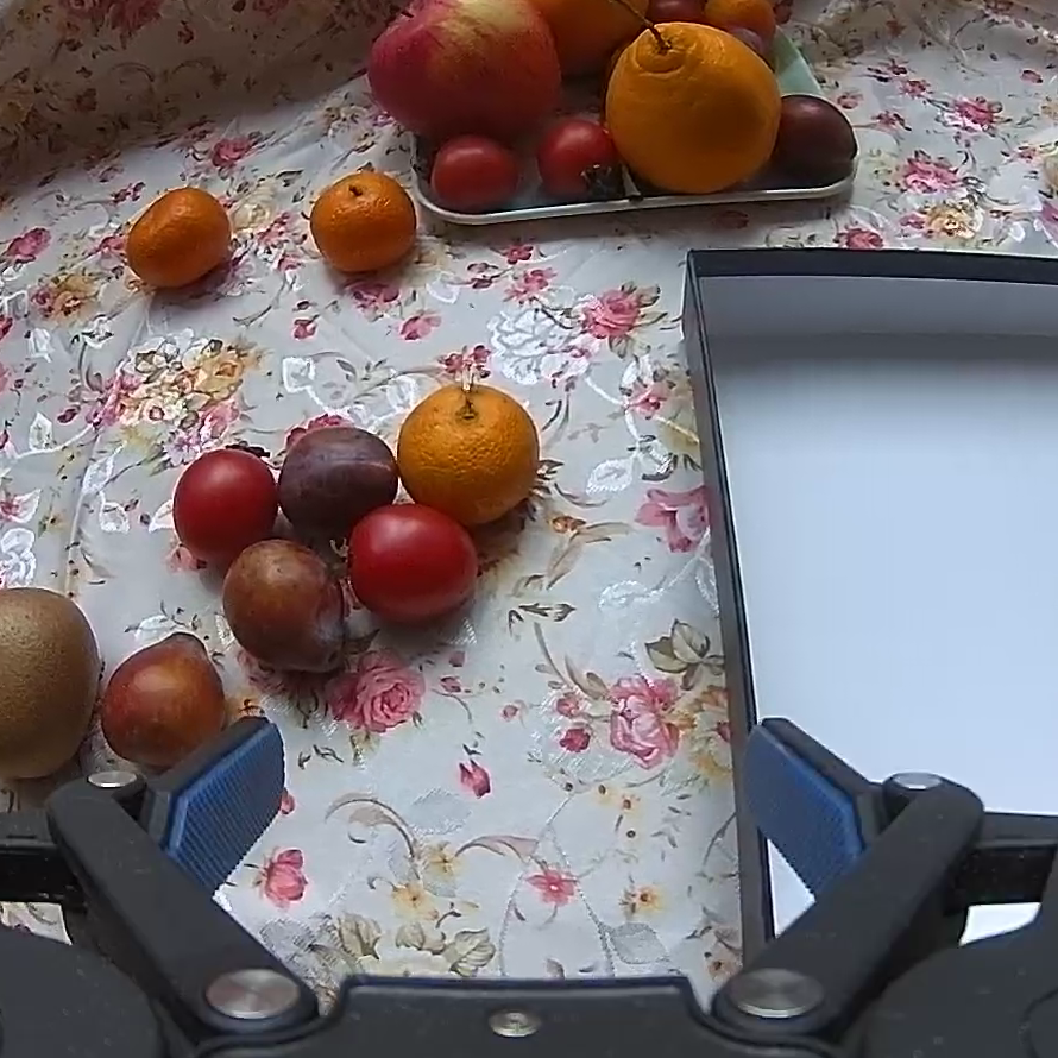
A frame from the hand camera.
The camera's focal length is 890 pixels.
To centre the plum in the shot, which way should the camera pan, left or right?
Left
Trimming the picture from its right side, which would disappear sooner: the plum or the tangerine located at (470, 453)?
The tangerine
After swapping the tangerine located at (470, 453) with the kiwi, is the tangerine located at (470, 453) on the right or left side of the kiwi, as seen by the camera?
Left
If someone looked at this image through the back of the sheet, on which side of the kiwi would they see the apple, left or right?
Left
